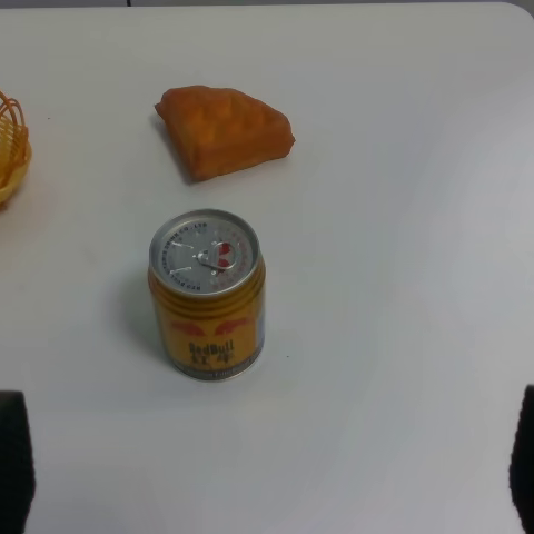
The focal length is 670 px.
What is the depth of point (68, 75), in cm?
59.0
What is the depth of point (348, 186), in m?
0.514
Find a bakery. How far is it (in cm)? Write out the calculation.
Pixel: (225, 129)
Opposite edges: (169, 140), (275, 109)
Size in pixels = √((275 − 169)² + (140 − 109)²) = 110 px
Actual size ≈ 8.5 cm
Depth = focal length × actual size ÷ size in pixels = 670 × 8.5 ÷ 110 = 51.8 cm
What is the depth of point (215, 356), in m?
0.385
